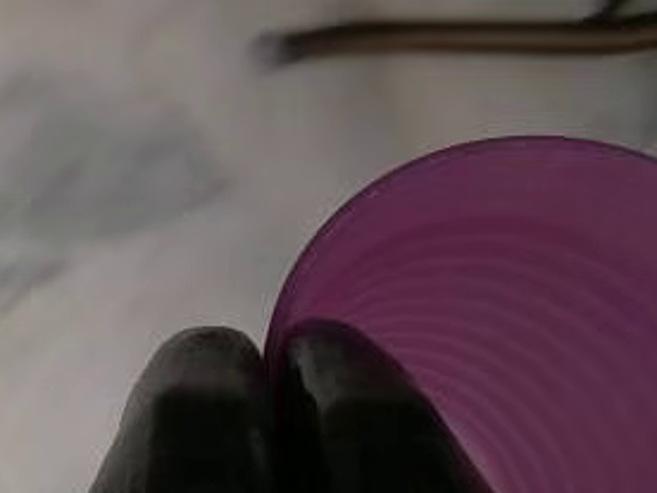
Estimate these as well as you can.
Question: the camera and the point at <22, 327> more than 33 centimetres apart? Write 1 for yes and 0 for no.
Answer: 1

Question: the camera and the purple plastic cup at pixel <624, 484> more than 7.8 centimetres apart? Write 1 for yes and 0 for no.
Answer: 1

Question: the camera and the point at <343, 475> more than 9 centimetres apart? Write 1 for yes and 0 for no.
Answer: 0

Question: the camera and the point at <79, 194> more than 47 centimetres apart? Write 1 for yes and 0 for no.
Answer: 1

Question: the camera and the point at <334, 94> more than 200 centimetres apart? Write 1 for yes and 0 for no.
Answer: 0

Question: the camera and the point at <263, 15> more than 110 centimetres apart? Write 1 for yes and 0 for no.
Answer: 0

